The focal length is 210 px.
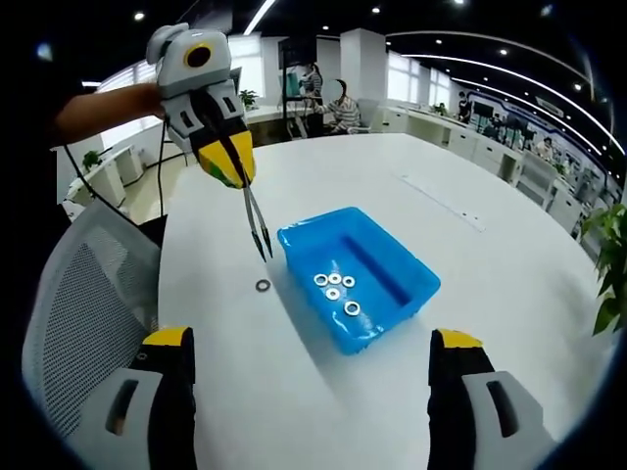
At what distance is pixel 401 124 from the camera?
261.4 cm

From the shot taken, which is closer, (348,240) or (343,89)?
(348,240)

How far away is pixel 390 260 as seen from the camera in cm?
24.9

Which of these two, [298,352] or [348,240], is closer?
[298,352]

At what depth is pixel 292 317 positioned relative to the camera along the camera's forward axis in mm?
219

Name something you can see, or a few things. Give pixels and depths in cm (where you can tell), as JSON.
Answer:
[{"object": "container", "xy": [393, 256], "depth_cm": 24.3}, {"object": "tweezers", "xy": [262, 226], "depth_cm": 19.9}, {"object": "mesh chair", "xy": [78, 323]}]

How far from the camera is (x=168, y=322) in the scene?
19.9 centimetres

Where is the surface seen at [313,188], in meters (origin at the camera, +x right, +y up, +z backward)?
(-0.005, 0.113, -0.453)

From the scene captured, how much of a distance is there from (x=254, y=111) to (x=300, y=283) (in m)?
2.716

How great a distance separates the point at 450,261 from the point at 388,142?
0.736m

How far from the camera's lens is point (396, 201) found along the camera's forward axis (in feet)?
1.360

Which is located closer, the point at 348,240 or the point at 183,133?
the point at 183,133

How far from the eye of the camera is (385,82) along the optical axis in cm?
347.6

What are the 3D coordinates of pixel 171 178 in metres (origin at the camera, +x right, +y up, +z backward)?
(-2.150, 0.911, -2.475)

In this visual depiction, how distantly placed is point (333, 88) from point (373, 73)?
8.362 ft

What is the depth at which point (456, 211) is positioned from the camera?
38.7 cm

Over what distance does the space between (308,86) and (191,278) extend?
87.47 inches

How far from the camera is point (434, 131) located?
2.702 m
